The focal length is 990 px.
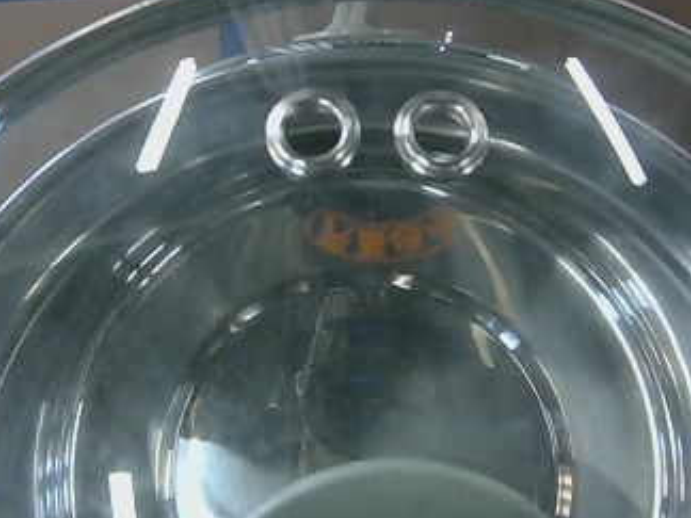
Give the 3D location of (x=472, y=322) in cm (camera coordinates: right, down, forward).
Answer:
(3.1, 1.6, 24.2)

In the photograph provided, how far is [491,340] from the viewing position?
0.800 ft

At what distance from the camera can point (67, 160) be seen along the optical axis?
20.5 centimetres

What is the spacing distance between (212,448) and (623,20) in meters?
0.134

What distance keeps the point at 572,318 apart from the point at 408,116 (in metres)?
0.065

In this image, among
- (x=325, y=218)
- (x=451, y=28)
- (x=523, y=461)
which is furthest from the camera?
(x=523, y=461)

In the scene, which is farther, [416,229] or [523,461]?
[523,461]

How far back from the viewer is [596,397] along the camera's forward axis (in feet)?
0.817

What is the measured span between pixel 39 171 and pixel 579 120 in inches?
4.42

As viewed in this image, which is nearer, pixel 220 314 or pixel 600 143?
pixel 600 143

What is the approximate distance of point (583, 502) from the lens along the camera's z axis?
26.3 cm

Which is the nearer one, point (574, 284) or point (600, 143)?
point (600, 143)

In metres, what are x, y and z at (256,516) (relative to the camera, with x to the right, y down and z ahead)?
(-0.014, 0.040, 0.153)

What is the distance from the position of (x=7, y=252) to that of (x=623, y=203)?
130 millimetres

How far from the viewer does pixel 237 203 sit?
0.219 m

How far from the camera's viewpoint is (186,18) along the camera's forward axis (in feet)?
0.665

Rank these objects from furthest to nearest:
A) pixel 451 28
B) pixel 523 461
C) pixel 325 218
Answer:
pixel 523 461 → pixel 325 218 → pixel 451 28

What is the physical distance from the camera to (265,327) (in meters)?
0.236

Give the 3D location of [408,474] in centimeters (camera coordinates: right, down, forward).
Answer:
(1.0, 3.3, 15.3)

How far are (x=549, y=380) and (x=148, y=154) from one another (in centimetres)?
11.5

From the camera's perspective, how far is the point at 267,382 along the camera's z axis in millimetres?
240

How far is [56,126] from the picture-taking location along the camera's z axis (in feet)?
0.668

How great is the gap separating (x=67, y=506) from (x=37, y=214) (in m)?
0.068
